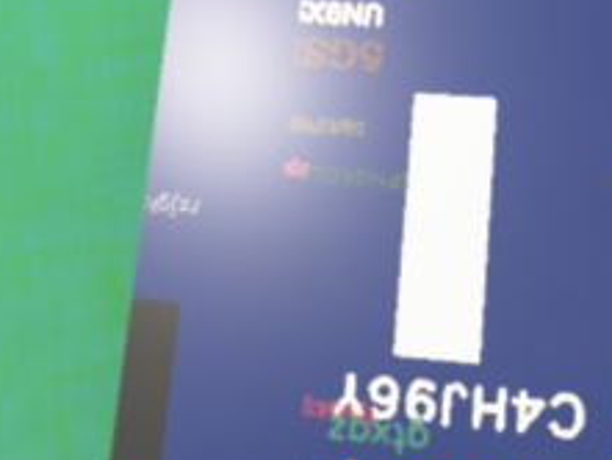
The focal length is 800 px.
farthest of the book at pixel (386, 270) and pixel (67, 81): Pixel (67, 81).
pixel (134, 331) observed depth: 201 millimeters.
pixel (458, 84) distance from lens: 216 millimeters.
